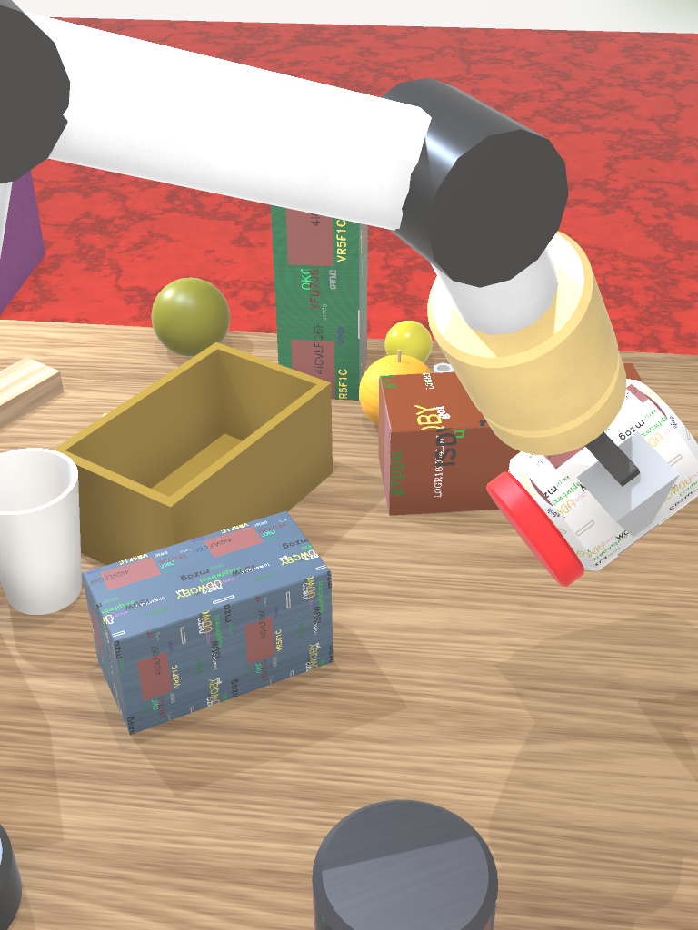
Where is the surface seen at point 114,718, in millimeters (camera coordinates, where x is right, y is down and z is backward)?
(-135, 147, -666)

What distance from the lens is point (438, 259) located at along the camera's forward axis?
390mm

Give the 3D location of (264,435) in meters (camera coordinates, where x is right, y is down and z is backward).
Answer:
(-0.056, -0.019, -0.760)

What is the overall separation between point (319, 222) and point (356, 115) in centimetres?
47.3

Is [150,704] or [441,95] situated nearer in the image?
[441,95]

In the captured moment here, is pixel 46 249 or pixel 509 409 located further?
pixel 46 249

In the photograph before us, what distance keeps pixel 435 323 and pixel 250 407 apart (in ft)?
1.32

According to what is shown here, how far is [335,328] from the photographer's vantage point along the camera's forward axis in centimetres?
90.0

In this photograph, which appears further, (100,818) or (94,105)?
(100,818)

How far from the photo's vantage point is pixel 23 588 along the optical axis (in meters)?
0.72

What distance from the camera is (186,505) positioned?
2.335 ft

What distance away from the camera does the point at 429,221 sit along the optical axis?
38.0 cm

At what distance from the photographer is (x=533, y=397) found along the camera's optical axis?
477 millimetres

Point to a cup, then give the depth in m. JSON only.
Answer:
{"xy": [41, 531], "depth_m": 0.691}

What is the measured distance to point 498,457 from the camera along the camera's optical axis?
2.603 feet

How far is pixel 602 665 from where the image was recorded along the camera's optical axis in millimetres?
698

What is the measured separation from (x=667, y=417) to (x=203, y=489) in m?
0.29

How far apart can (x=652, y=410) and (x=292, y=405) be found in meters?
0.28

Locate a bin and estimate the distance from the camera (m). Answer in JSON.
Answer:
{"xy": [192, 440], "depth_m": 0.862}
